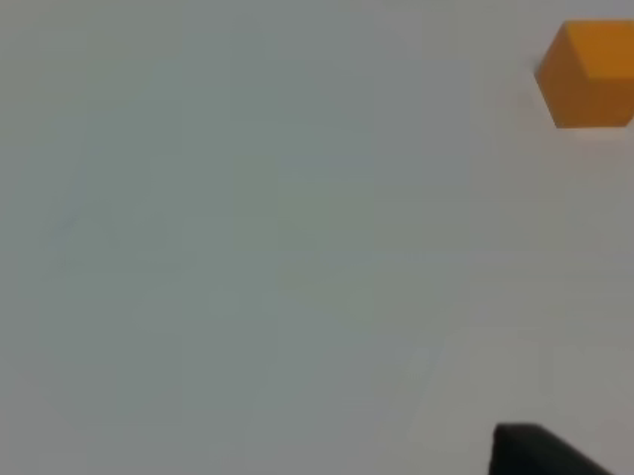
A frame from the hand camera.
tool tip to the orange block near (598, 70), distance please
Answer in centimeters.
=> 40.7 centimeters in a straight line.
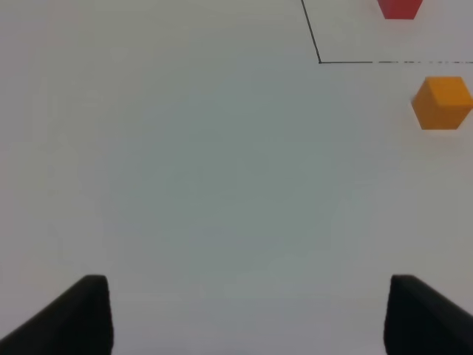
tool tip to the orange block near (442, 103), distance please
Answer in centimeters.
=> 40.5 centimeters in a straight line.
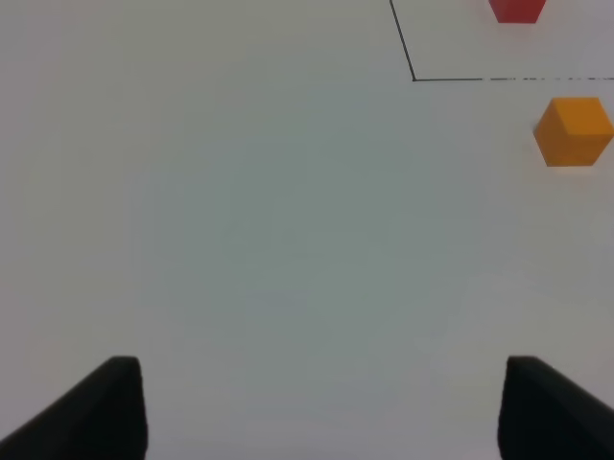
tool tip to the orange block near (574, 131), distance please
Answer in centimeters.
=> 40.6 centimeters in a straight line.
